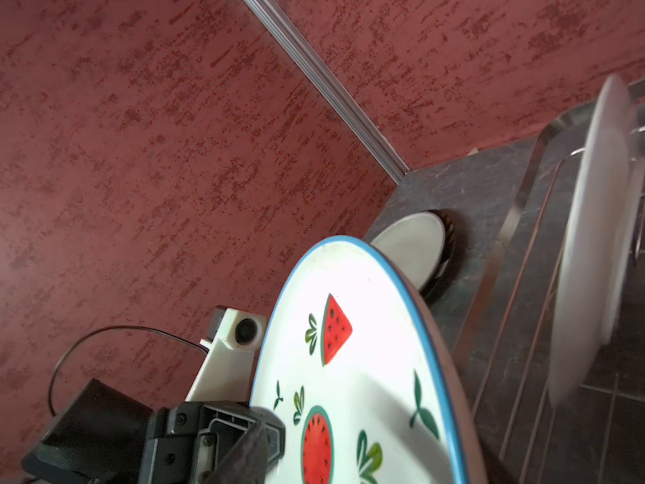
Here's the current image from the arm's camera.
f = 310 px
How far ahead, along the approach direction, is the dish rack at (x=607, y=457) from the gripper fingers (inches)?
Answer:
2.5in
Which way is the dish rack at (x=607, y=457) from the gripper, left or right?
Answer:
right
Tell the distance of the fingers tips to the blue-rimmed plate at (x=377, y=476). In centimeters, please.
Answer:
2.3cm
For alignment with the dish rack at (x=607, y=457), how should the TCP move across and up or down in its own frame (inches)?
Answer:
6.6in right / 4.3in down
